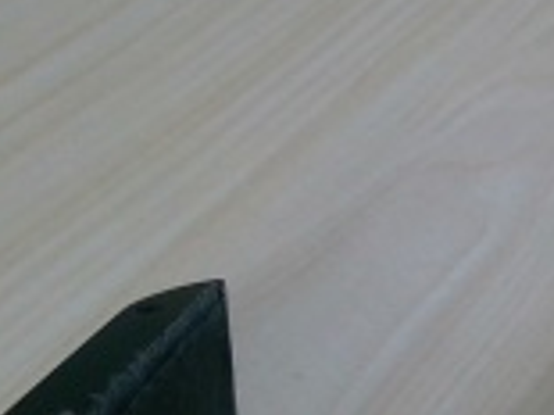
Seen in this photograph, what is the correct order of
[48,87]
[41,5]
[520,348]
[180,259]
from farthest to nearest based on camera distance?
[41,5], [48,87], [180,259], [520,348]

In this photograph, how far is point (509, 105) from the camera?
8.61 inches

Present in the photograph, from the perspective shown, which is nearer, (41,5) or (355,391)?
(355,391)

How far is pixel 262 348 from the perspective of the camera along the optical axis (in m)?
0.19

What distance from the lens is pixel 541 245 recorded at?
19.3cm

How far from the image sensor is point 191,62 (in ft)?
0.80

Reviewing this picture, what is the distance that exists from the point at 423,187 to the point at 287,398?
6.7 cm

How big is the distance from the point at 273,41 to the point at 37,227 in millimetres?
85

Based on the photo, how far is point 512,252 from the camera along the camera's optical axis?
19.3 cm

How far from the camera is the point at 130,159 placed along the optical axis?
22.8 centimetres

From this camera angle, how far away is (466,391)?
6.89 inches

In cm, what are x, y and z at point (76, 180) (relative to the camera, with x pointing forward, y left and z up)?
(22.7, 5.1, 0.6)

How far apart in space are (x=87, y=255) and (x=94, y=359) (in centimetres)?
13.6

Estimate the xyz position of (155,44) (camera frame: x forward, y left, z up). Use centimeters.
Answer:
(25.1, 3.4, 4.8)

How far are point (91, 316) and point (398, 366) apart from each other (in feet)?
0.25

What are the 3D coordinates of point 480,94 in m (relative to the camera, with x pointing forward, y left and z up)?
(0.222, -0.059, 0.033)

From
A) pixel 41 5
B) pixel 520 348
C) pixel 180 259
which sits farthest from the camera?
pixel 41 5

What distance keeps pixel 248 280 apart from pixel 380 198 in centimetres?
4.1

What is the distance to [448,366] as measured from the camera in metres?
0.18

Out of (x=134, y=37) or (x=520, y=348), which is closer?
(x=520, y=348)

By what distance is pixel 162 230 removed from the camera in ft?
0.70

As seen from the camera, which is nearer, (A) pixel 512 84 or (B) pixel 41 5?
(A) pixel 512 84

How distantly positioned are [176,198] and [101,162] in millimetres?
25
